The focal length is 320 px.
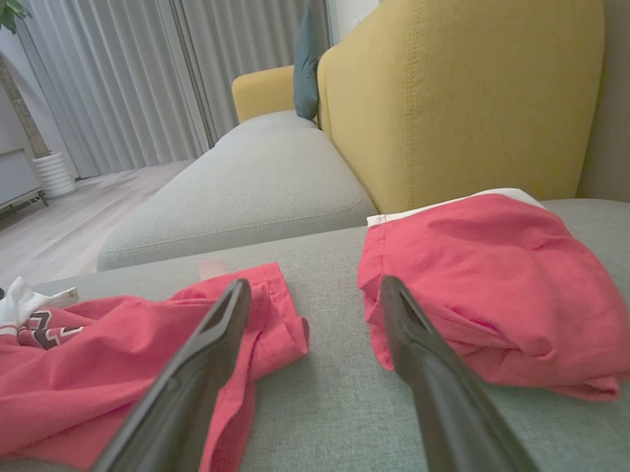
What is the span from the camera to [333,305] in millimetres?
249

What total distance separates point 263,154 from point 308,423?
929mm

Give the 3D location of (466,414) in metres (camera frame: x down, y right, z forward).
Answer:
(0.035, 0.030, 0.060)

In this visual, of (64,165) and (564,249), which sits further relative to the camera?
(64,165)

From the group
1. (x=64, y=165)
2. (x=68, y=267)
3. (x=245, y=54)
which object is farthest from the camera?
(x=245, y=54)

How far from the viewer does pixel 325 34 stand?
3.26 meters

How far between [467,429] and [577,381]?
13.0 cm

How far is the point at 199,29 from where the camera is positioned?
10.522 feet

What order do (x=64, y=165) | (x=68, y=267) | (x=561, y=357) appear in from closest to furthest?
(x=561, y=357) < (x=68, y=267) < (x=64, y=165)

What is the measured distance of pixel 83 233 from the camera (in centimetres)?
183.4

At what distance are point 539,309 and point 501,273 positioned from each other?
0.113 ft

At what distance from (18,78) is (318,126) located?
318.4cm

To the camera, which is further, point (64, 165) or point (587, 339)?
point (64, 165)

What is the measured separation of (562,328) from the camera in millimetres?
151

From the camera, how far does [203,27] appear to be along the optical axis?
3.21 metres

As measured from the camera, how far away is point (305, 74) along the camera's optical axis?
1.67 metres

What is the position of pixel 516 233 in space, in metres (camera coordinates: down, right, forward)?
(-0.002, 0.143, 0.231)

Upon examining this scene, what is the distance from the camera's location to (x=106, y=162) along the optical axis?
360.1 cm

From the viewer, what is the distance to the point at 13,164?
2388 millimetres

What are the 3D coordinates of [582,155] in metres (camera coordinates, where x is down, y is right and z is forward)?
(-0.125, 0.412, 0.501)

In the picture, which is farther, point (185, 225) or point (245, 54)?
point (245, 54)

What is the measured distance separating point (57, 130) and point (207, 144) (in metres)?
1.60
